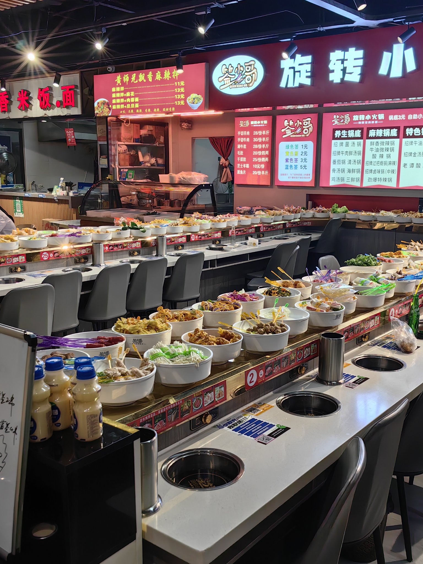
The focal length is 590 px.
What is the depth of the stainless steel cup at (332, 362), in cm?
239.1
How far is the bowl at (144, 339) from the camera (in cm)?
225.8
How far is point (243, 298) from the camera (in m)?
2.772
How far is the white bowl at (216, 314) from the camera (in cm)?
270.8
